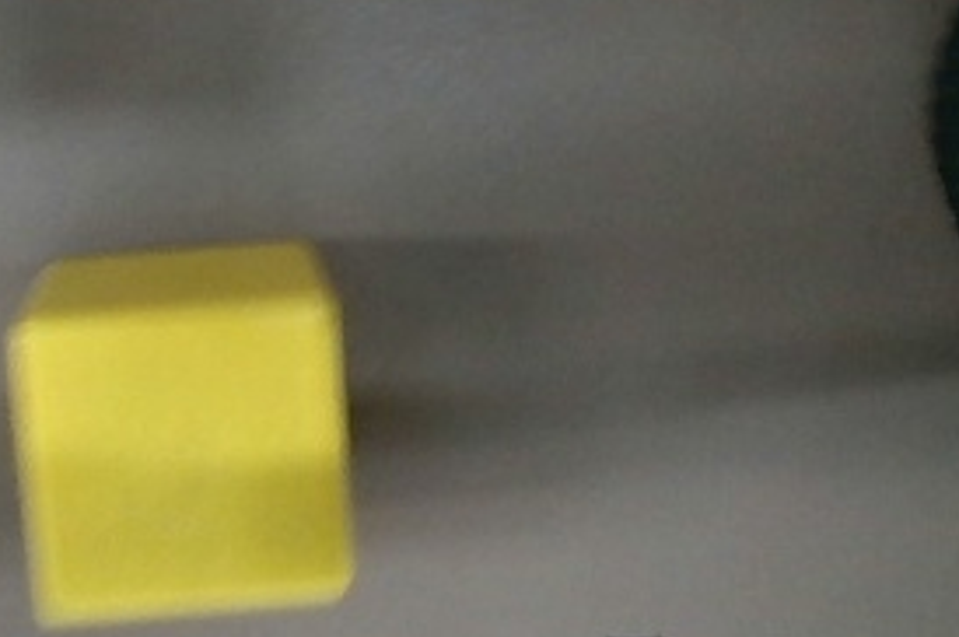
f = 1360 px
Which way should someone move the block at pixel (x=183, y=432) so it appears centred left-to-right in the photo, with the camera unchanged? Format: JSON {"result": "right"}
Is the block at pixel (x=183, y=432) narrow enough for the fingers, given they open to 11 cm? Format: JSON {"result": true}
